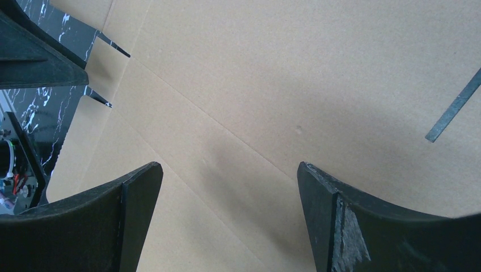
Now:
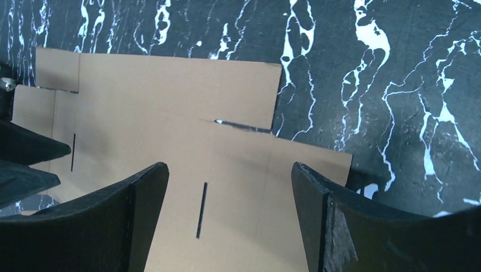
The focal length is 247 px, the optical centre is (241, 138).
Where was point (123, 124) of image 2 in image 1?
out of view
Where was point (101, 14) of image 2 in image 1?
out of view
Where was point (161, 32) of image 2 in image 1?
out of view
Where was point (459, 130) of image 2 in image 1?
out of view
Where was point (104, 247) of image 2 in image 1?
on the gripper
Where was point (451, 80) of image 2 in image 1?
out of view
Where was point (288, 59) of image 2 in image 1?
out of view
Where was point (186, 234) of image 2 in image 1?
[419, 120]
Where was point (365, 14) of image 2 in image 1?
out of view
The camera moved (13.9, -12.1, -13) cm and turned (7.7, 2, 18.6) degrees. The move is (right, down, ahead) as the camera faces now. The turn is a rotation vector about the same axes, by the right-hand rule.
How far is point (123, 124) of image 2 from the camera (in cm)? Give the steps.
In image 1: out of view, so can't triangulate
Estimated depth ~ 30.9 cm
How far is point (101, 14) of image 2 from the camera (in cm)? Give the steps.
In image 1: out of view, so can't triangulate
Estimated depth ~ 33.7 cm
